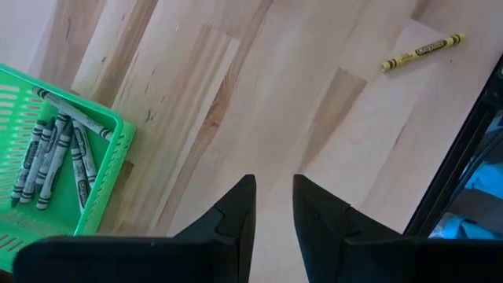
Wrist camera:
To line up with the green bin @ (x=47, y=156), the gripper must shift left.
The forward distance from the fingertips along the approach axis to the green bin @ (x=47, y=156) is 13 cm.
